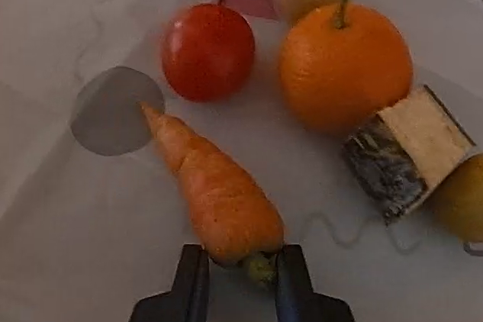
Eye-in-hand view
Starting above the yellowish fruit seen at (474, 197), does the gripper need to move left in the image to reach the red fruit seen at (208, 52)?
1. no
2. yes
2.
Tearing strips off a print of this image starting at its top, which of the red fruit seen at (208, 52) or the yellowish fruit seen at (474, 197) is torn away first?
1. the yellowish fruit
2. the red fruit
2.
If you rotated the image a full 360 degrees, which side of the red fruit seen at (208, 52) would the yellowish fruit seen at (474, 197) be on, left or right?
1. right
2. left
1.
